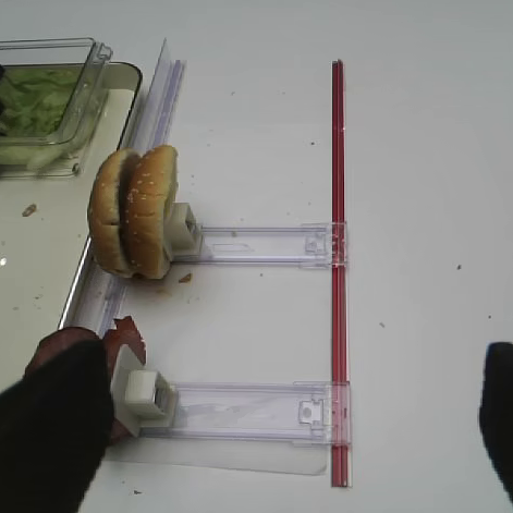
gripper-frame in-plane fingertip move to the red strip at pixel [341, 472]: 3 centimetres right and 16 centimetres down.
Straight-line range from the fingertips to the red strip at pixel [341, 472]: 21 centimetres.
